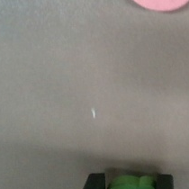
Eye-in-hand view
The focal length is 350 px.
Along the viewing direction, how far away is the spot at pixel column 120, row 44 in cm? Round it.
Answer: 15 centimeters
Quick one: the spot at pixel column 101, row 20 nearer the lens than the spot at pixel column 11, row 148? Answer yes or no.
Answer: yes
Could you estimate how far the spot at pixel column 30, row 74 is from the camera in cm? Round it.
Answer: 17 centimeters
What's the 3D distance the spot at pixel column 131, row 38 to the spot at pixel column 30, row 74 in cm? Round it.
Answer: 5 centimeters
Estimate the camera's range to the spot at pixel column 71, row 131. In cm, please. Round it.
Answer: 17 centimeters
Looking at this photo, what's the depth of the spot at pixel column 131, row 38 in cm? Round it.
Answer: 15 centimeters
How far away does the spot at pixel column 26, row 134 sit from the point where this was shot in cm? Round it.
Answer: 17 centimeters
